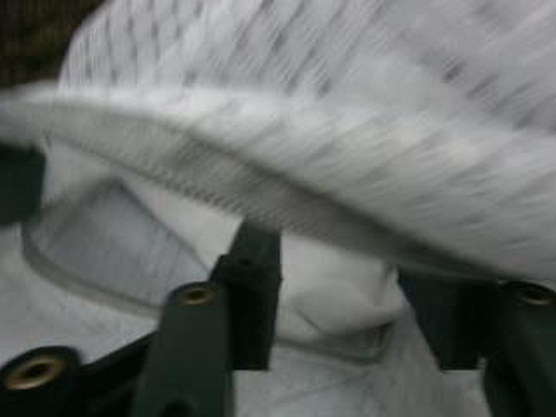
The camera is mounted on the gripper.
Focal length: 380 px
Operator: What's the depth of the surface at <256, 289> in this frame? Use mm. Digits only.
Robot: 75
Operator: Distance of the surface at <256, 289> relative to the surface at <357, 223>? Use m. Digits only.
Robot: 0.024
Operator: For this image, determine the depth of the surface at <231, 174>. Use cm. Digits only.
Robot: 6.2
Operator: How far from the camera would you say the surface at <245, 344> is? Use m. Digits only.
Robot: 0.073
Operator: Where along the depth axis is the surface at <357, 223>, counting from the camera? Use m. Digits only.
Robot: 0.066
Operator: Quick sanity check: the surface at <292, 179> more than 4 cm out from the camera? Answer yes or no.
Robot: Yes.
